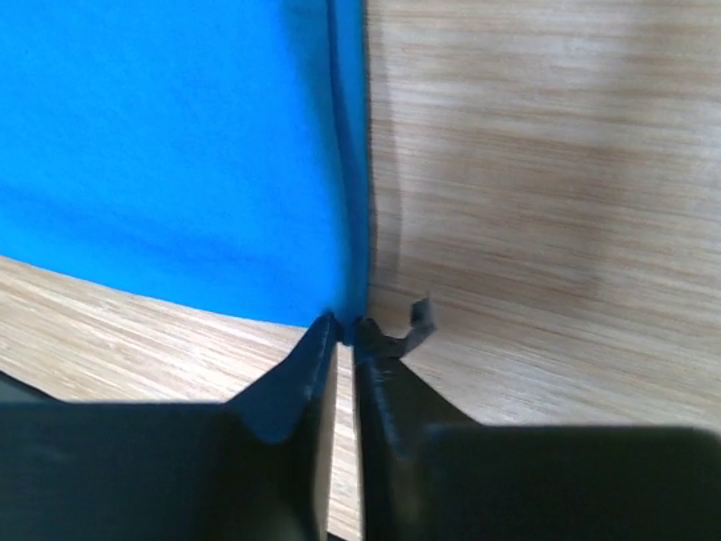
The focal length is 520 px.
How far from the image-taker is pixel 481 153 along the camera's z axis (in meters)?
0.116

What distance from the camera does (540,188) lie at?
0.114 m

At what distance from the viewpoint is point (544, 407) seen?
0.449 ft

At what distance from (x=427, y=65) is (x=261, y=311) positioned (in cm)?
8.8

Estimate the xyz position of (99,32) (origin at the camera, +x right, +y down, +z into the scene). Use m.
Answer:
(-0.073, -0.067, 0.143)

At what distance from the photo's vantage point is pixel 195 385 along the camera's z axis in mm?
206

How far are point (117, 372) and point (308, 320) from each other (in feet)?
0.397

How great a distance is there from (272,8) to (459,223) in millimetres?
65

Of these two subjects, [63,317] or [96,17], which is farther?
[63,317]

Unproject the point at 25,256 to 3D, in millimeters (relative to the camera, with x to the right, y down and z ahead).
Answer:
(-139, -6, 213)

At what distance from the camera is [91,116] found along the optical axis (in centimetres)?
16.0

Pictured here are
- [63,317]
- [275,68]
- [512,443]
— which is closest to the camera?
[512,443]

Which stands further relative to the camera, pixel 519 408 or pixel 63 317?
pixel 63 317

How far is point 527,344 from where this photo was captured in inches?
5.17

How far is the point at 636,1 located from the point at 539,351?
0.256ft

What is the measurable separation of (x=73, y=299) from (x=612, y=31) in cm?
21.7

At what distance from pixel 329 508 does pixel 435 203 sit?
0.133 metres

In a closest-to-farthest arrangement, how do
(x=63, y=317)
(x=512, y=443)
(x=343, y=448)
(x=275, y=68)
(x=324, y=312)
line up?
(x=512, y=443) → (x=275, y=68) → (x=324, y=312) → (x=343, y=448) → (x=63, y=317)

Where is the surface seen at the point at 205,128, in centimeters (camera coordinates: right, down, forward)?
(-4.2, -3.9, 14.1)

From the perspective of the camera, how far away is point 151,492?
0.102ft

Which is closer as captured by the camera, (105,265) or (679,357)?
(679,357)

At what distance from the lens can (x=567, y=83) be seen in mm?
103

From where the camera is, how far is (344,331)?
5.89 inches
